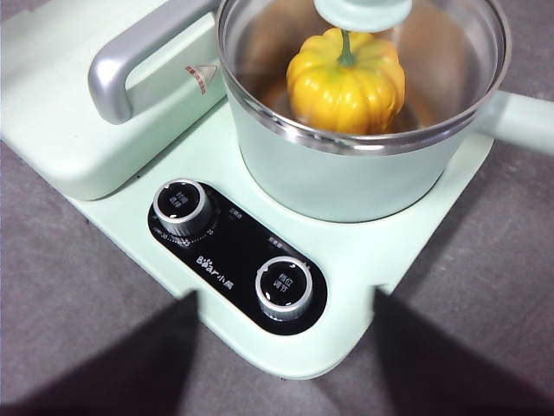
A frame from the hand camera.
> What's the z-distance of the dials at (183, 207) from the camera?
24.3 cm
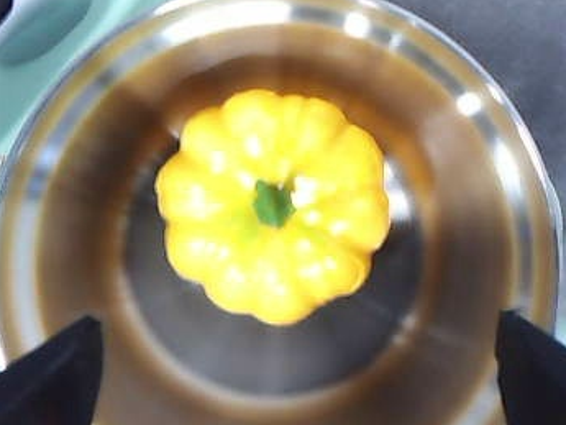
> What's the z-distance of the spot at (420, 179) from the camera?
24.0 cm
